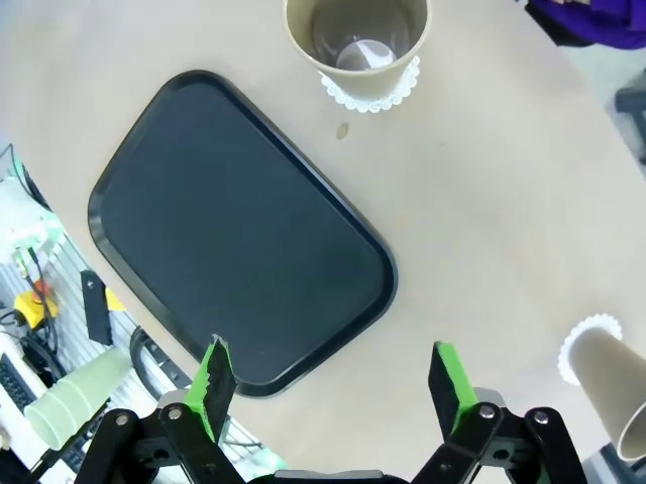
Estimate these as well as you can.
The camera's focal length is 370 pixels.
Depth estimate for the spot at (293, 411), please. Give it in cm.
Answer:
Around 43.4 cm.
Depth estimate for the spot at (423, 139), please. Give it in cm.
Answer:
Around 33.3 cm.
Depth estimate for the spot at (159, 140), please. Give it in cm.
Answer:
Around 36.8 cm.
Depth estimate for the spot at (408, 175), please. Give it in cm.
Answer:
Around 34.5 cm.
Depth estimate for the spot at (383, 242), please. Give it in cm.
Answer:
Around 35.2 cm.
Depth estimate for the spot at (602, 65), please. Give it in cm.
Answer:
Around 98.5 cm.
